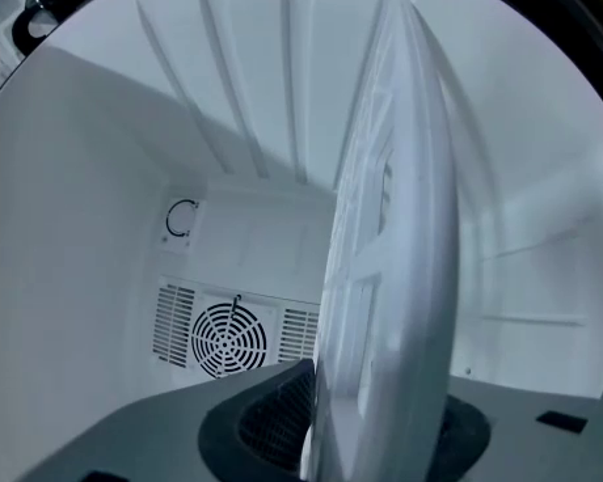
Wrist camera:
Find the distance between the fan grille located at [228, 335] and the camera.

The distance between the lens and the fan grille located at [228, 335] is 184 millimetres.

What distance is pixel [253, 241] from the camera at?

The range from the camera to pixel [253, 241] is 211 millimetres.

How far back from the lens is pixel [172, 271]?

Along the camera's viewing axis, pixel [172, 271] is 210 millimetres out.

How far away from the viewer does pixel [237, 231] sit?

From the lens, pixel [237, 231] is about 216 millimetres away.

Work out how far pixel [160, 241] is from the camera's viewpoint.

The image puts pixel [160, 241] at a depth of 219 millimetres.

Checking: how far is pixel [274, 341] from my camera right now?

The distance from the camera to pixel [274, 341] is 181 millimetres.

